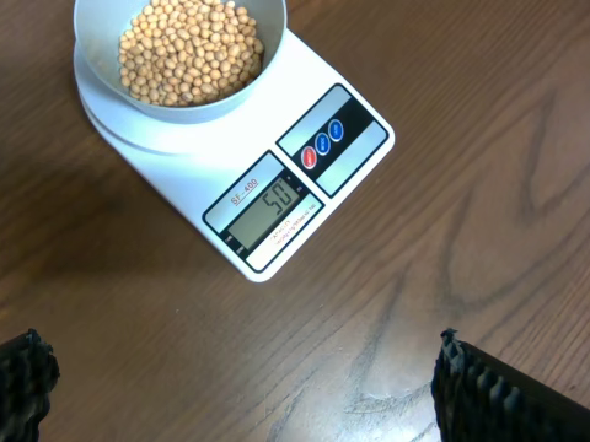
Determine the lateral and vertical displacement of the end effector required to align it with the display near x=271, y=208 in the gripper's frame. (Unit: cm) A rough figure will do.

2 right; 4 down

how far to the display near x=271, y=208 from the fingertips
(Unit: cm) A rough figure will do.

18

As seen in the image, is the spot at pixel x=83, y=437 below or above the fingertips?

below

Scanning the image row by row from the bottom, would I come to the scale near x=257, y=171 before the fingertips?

no

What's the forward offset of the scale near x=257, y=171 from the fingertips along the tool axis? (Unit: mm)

189

